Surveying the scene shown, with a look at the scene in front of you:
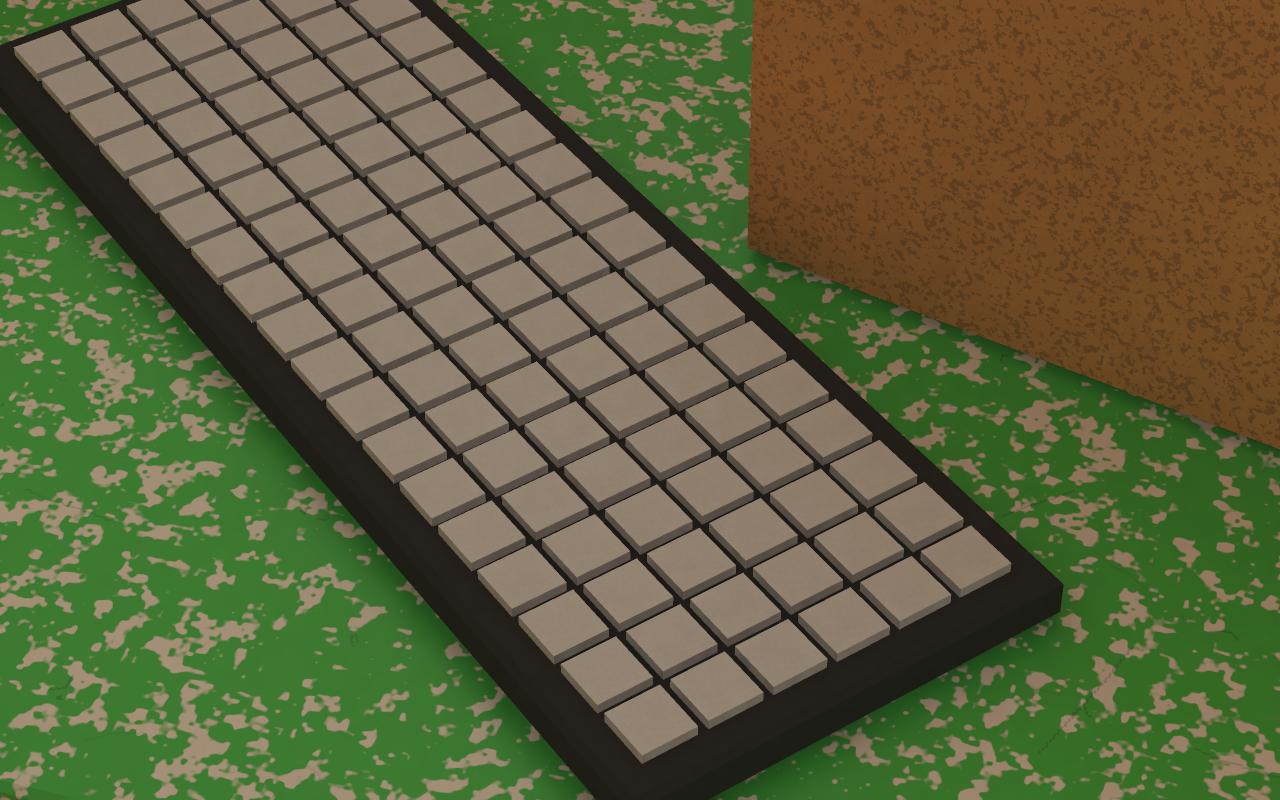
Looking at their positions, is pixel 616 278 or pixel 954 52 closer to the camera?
pixel 954 52

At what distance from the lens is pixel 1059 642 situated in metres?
0.76

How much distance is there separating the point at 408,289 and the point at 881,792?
20.5 cm

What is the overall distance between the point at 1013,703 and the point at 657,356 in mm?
141

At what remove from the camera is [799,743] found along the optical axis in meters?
0.73

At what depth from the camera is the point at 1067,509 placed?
0.79 m

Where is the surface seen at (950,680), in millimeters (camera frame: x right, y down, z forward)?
(77, 69, 748)

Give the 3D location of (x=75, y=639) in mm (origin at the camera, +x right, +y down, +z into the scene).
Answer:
(-142, 60, 760)

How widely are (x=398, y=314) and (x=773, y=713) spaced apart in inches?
6.78

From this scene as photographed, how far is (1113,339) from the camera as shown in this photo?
813mm

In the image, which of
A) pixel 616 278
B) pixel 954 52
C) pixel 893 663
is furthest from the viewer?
pixel 616 278

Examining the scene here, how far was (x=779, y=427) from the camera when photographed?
795 mm

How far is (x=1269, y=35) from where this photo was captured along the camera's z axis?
726mm

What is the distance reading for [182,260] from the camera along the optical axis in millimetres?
847

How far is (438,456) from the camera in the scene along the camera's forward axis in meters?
0.78

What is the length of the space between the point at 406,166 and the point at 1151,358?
0.22 meters

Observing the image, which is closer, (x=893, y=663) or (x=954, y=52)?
(x=893, y=663)
